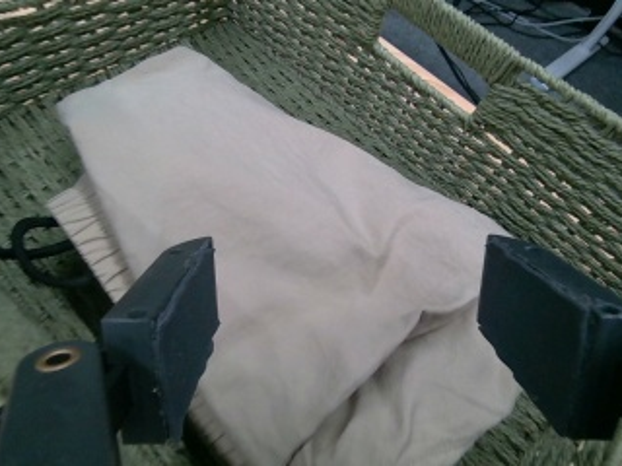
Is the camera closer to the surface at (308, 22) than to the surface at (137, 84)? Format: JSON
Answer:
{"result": false}
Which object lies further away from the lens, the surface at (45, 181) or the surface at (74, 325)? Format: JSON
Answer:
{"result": "surface at (45, 181)"}
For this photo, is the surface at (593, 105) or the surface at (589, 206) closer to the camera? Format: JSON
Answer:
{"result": "surface at (593, 105)"}
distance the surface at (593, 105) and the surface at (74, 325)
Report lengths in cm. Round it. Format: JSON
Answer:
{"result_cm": 28}
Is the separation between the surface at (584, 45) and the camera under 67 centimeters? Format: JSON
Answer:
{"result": false}
